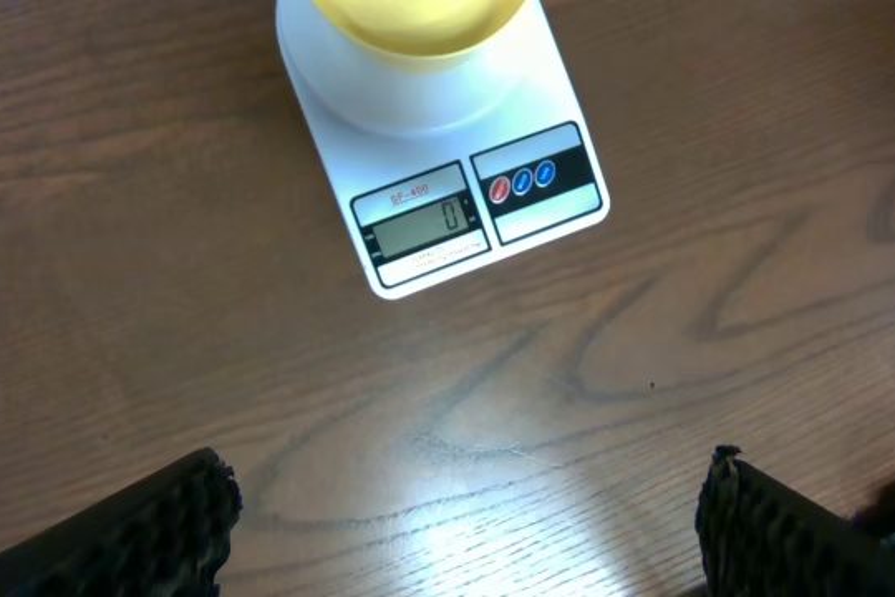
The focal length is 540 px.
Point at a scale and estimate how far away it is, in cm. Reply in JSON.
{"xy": [456, 148], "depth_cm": 30.8}
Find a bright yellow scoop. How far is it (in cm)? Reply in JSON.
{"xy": [411, 27], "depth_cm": 28.5}
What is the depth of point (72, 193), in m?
0.308
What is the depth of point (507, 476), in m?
0.329
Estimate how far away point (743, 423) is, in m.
0.345
